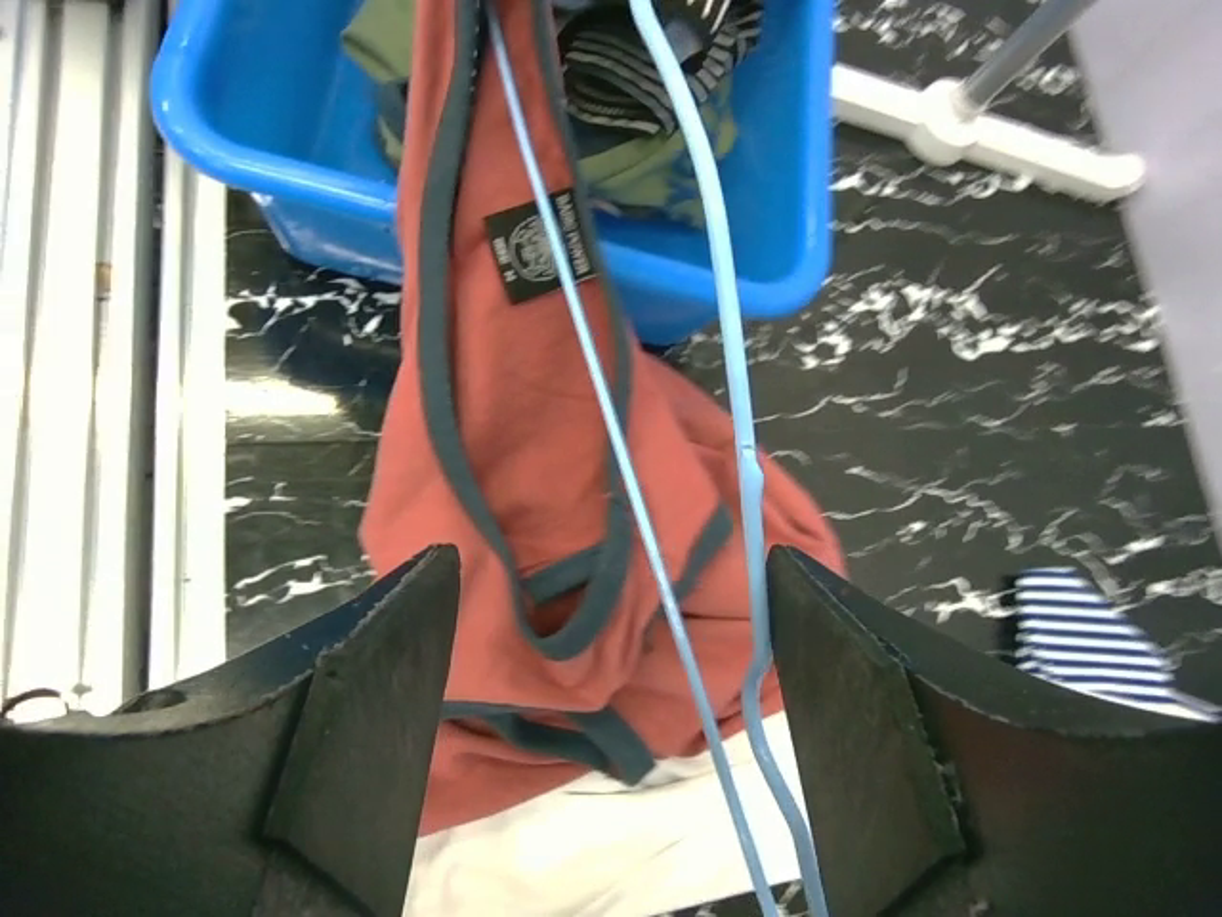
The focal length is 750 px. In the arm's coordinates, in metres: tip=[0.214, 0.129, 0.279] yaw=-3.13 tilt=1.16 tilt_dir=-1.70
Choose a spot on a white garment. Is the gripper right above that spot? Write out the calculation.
White garment: pixel (596, 849)
Spot straight below the gripper: (485, 623)
Offset right in the image ≈ 0.070 m
Offset up in the image ≈ -0.108 m
Image right, in the arm's axes = (cos(yaw), sin(yaw)) = (cos(-3.13), sin(-3.13)) = (-1.000, -0.012)
Image up, in the arm's axes = (-sin(yaw), cos(yaw)) = (0.012, -1.000)
Move = offset right × image right + offset up × image up = 0.070 × (-1.000, -0.012) + (-0.108) × (0.012, -1.000) = (-0.071, 0.107) m
Target = tip + move = (0.214, 0.129) + (-0.071, 0.107) = (0.143, 0.236) m
Length of the move = √((-0.071)² + 0.107²) = 0.128 m
Lined up (within 0.02 m)? 0.128 ≥ 0.02, so no
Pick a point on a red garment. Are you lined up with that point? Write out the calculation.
Red garment: pixel (493, 457)
Spot straight below the gripper: (485, 623)
Offset right in the image ≈ 0.000 m
Offset up in the image ≈ 0.074 m
Image right, in the arm's axes = (cos(yaw), sin(yaw)) = (cos(-3.13), sin(-3.13)) = (-1.000, -0.012)
Image up, in the arm's axes = (-sin(yaw), cos(yaw)) = (0.012, -1.000)
Move = offset right × image right + offset up × image up = 0.000 × (-1.000, -0.012) + 0.074 × (0.012, -1.000) = (0.001, -0.074) m
Target = tip + move = (0.214, 0.129) + (0.001, -0.074) = (0.215, 0.055) m
Length of the move = √(0.001² + (-0.074)²) = 0.074 m
Lined up (within 0.02 m)? 0.074 ≥ 0.02, so no
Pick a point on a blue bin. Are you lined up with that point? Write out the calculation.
Blue bin: pixel (260, 100)
Spot straight below the gripper: (485, 623)
Offset right in the image ≈ -0.118 m
Offset up in the image ≈ 0.251 m
Image right, in the arm's axes = (cos(yaw), sin(yaw)) = (cos(-3.13), sin(-3.13)) = (-1.000, -0.012)
Image up, in the arm's axes = (-sin(yaw), cos(yaw)) = (0.012, -1.000)
Move = offset right × image right + offset up × image up = -0.118 × (-1.000, -0.012) + 0.251 × (0.012, -1.000) = (0.121, -0.250) m
Target = tip + move = (0.214, 0.129) + (0.121, -0.250) = (0.335, -0.121) m
Length of the move = √(0.121² + (-0.250)²) = 0.278 m
Lined up (within 0.02 m)? 0.278 ≥ 0.02, so no
